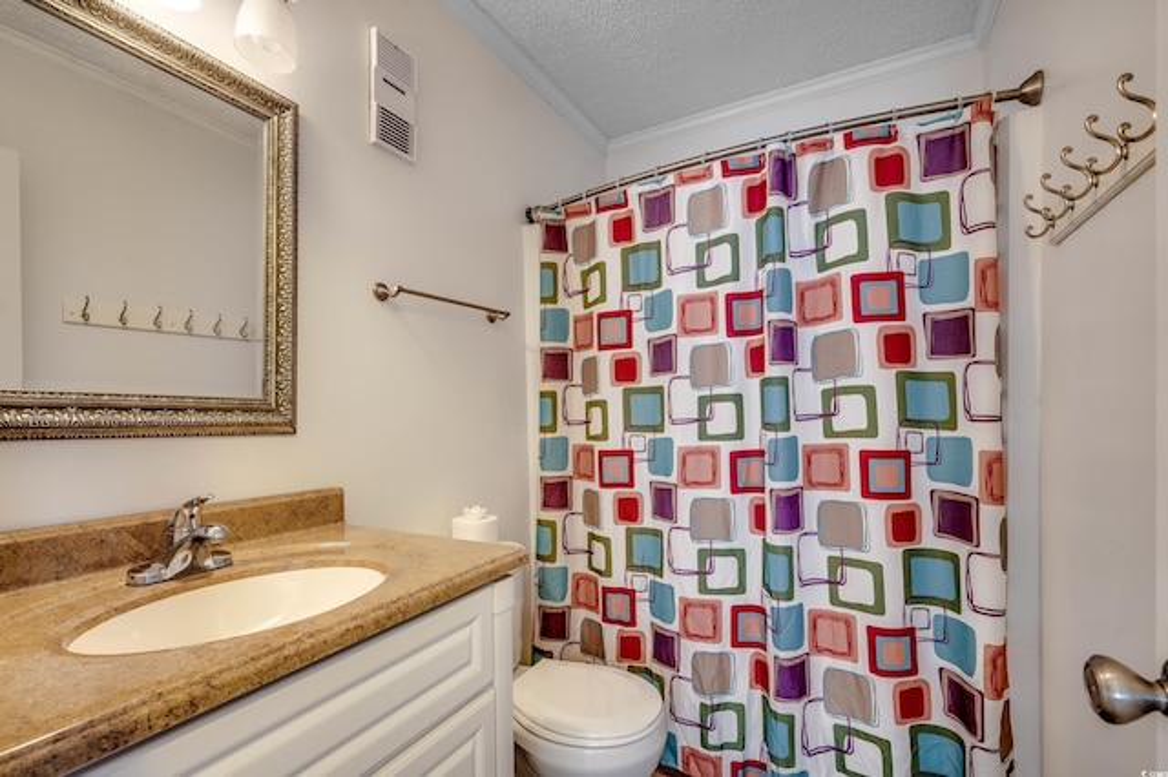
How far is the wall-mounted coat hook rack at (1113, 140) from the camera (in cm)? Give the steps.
Edge pixels: (1151, 97), (1036, 239)
True span ≈ 33.1 cm
Span in the image = √((1151 − 1036)² + (239 − 97)²) = 183 px
Focal length ≈ 530 px
Depth = focal length × true span / span in the image = 530 × 33.1 / 183 = 95.9 cm
